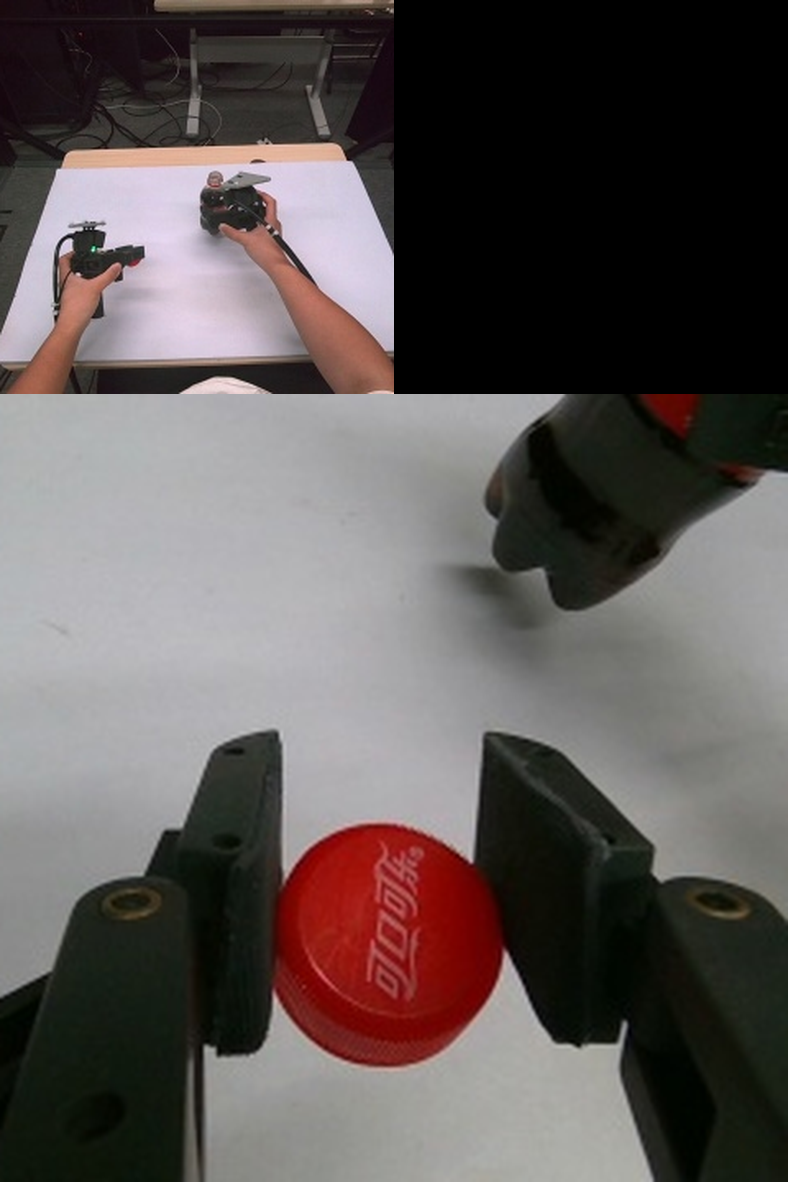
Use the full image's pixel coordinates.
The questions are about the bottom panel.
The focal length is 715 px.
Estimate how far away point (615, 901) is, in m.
0.078
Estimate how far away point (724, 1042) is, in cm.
5.8
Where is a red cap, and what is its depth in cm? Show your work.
Pixel: (385, 940)
Edges: (387, 826), (387, 1065)
Apparent size = 1065 − 826 = 239 px
Physical size ≈ 3.1 cm
Depth = focal length × physical size / apparent size = 715 × 3.1 / 239 = 9.3 cm
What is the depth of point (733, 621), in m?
0.358
